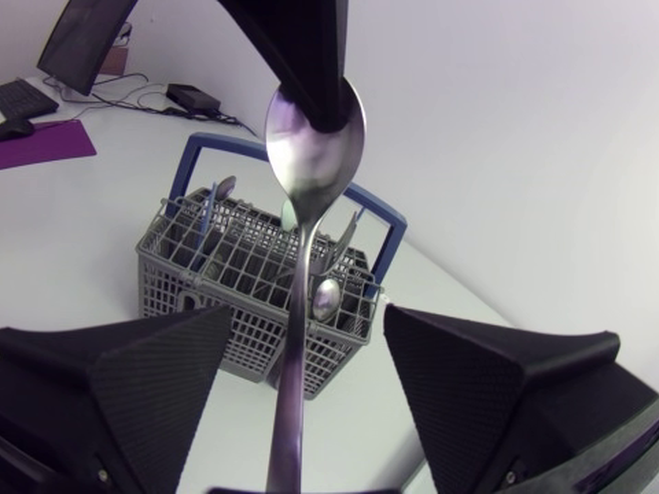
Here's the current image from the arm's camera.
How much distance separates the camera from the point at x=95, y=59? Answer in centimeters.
Roughly 55.8 centimeters.
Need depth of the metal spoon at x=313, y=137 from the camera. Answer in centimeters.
Roughly 12.3 centimeters.
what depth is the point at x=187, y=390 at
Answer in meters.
Roughly 0.073 meters.
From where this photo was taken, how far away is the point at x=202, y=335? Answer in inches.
Roughly 3.3 inches.
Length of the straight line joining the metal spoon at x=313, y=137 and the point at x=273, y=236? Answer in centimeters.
Roughly 21.4 centimeters.
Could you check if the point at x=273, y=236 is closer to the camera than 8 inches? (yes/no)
No.
